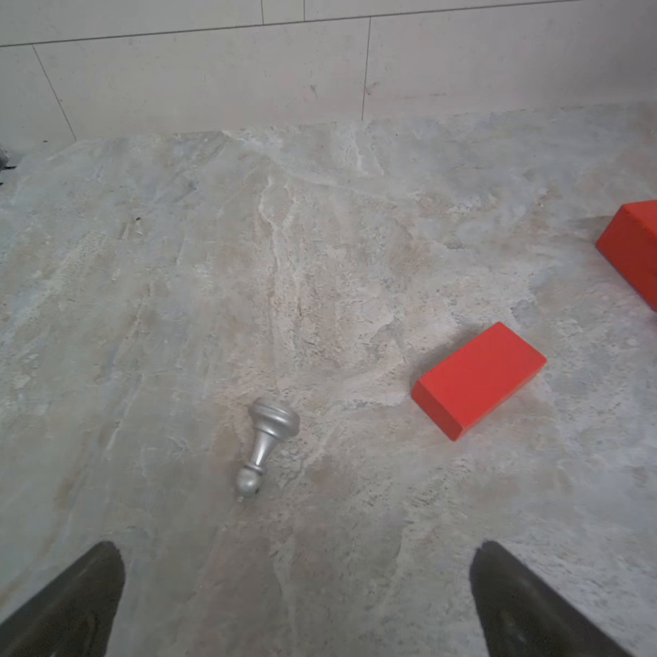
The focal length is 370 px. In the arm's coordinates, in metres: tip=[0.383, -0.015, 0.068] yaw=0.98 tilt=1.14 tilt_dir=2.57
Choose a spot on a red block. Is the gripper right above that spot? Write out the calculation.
Red block: pixel (479, 380)
Where the gripper would land: (305, 586)
Error right in the picture ≈ 0.082 m
Error up in the picture ≈ 0.073 m
Picture right, in the arm's axes = (cos(yaw), sin(yaw)) = (cos(0.98), sin(0.98)) = (0.557, 0.830)
Picture up, in the arm's axes = (-sin(yaw), cos(yaw)) = (-0.830, 0.557)
Move = error right × picture right + error up × picture up = 0.082 × (0.557, 0.830) + 0.073 × (-0.830, 0.557) = (-0.015, 0.109) m
New position = tip + move = (0.383, -0.015) + (-0.015, 0.109) = (0.368, 0.094) m
Length of the move = √((-0.015)² + 0.109²) = 0.110 m
Lined up (within 0.02 m)? 0.110 ≥ 0.02, so no
